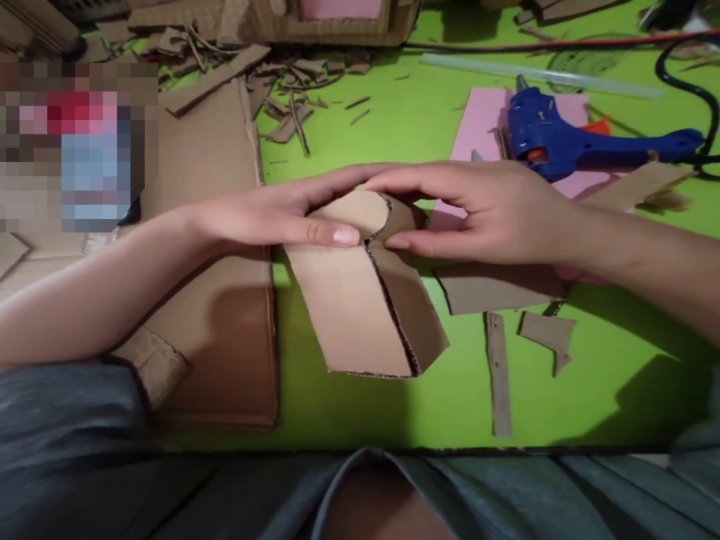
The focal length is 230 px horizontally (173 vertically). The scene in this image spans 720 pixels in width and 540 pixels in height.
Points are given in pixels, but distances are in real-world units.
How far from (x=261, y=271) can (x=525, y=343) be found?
0.23 m

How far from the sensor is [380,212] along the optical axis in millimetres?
125

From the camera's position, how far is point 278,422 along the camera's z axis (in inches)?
7.59

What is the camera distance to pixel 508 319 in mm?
213

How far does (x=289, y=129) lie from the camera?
0.22 m

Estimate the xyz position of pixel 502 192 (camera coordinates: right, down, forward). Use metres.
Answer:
(0.063, -0.047, 0.118)

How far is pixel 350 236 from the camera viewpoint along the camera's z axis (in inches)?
5.00

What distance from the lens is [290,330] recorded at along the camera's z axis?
0.681 ft

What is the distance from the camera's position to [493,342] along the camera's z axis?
20.9 centimetres

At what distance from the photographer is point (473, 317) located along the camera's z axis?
0.708 ft

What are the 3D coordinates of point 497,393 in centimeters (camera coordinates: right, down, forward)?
(10.6, 12.9, 20.6)

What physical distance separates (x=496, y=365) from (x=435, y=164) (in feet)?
0.66

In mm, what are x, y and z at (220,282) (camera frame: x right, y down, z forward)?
(-131, 16, 202)

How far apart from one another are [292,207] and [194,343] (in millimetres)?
187

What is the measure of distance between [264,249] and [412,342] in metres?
0.16

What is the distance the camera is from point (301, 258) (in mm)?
161
